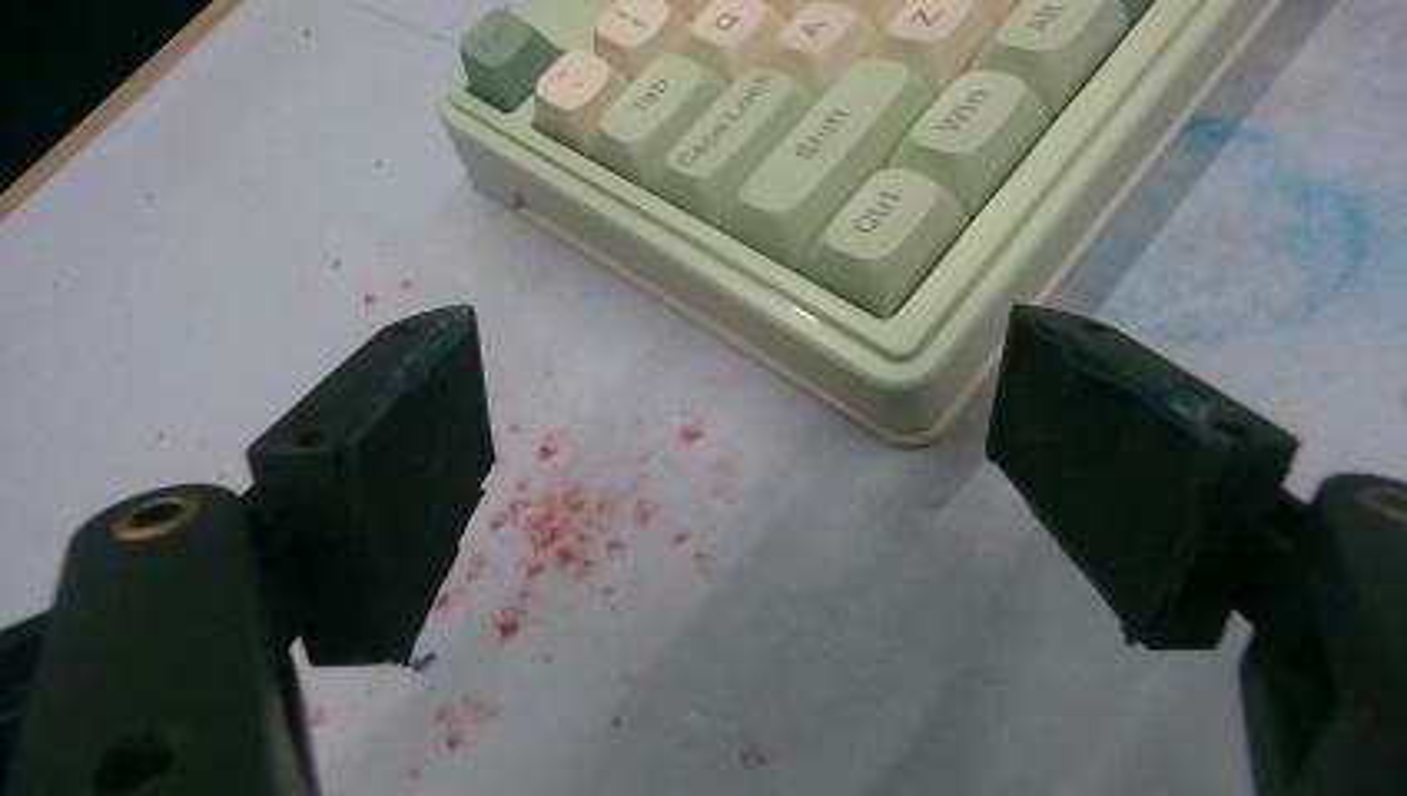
For the Ctrl key near <881, 243>, the width is 22 mm.
The real-world distance between the keyboard near <847, 170> and the Ctrl key near <881, 243> is approximately 18 mm.
Looking through the camera, the keyboard is about 121 mm away.
